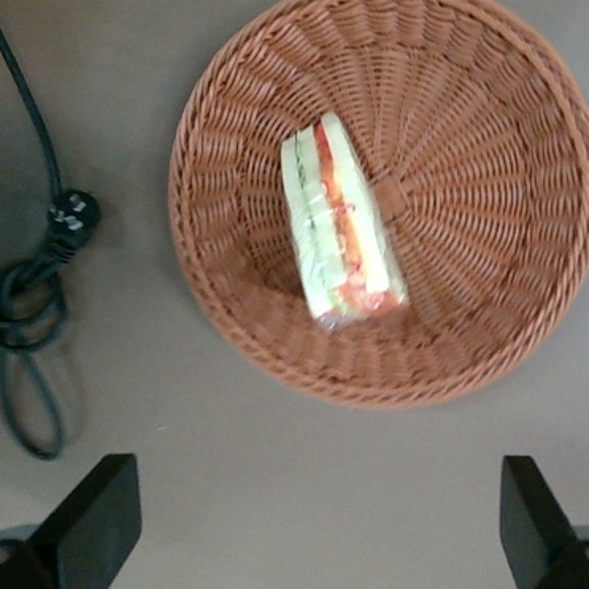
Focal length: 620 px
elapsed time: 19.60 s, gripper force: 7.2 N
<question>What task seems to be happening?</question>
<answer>Picking or placing a wrapped sandwich</answer>
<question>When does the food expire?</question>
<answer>The photo doesn't show when it expires.</answer>
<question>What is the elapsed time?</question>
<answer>19.60 s</answer>
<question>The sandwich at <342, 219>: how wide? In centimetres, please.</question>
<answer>5.8</answer>
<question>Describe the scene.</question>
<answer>A round brown wicker basket sits on a plain grey surface with a plastic-wrapped sandwich inside it. A dark cable with a plug lies coiled on the left. Two black gripper fingers show at the bottom corners.</answer>
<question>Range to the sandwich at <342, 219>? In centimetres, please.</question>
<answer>38.2</answer>
